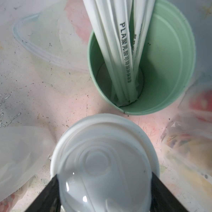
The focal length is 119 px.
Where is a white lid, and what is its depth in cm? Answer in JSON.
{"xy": [104, 146], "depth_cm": 8.4}
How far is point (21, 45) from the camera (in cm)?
27.3
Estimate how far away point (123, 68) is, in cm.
16.3
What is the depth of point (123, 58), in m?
0.150
